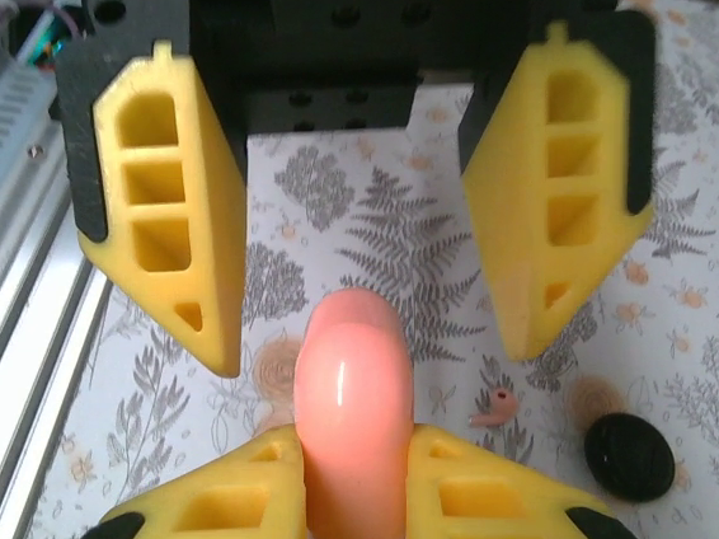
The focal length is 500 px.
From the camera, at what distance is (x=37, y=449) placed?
0.250 metres

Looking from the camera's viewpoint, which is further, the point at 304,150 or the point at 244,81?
the point at 304,150

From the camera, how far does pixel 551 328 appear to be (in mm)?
101

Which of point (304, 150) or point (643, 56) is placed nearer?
point (643, 56)

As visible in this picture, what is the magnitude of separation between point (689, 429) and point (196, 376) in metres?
0.307

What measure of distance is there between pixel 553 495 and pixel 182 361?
25.4 cm

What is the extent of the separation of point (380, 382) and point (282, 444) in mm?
20

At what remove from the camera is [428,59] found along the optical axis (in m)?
0.129

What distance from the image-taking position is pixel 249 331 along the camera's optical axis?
0.985ft

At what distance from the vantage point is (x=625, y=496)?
0.905ft

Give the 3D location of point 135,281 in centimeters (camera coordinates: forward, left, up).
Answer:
(9.4, 4.3, -0.2)

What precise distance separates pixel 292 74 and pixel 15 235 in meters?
0.268

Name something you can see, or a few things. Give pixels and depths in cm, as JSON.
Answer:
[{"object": "flat black round disc", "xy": [629, 454], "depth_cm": 28.2}, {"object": "salmon-pink charging case", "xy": [353, 387], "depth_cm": 8.0}]

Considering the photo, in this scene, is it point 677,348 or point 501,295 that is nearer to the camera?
point 501,295

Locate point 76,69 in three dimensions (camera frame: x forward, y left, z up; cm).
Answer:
(9.0, 5.3, 3.7)

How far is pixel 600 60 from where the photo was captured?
0.094 meters

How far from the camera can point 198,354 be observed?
0.097m

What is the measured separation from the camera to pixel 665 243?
0.390 meters
